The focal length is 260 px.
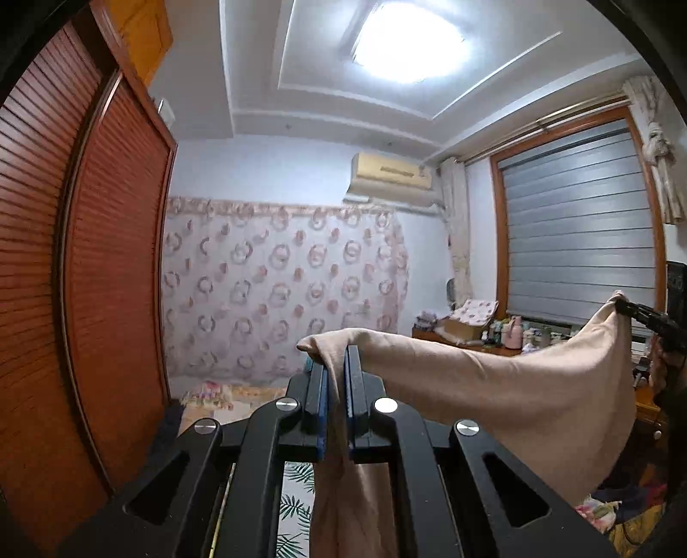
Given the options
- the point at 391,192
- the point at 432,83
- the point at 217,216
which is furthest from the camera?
the point at 391,192

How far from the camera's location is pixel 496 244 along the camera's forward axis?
2009 millimetres

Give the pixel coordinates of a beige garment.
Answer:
[537,386]

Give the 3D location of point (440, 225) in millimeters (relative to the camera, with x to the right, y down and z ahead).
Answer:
(1096, -679, 2609)

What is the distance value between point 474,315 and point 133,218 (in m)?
2.380

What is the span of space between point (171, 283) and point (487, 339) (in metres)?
2.624

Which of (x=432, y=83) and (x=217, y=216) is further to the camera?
(x=217, y=216)

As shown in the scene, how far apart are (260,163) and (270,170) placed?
0.376ft

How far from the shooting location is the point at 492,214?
6.663ft

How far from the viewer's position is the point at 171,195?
1884mm

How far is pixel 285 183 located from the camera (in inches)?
85.34

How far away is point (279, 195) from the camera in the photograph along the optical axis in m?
2.159

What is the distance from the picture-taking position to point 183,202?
190.7 cm

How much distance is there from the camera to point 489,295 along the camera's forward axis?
209.4cm

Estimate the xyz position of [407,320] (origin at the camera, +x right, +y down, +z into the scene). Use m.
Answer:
(0.692, 0.302, 2.548)

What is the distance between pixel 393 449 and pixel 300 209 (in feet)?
7.521

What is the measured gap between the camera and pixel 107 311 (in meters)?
0.632

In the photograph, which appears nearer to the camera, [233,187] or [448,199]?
[233,187]
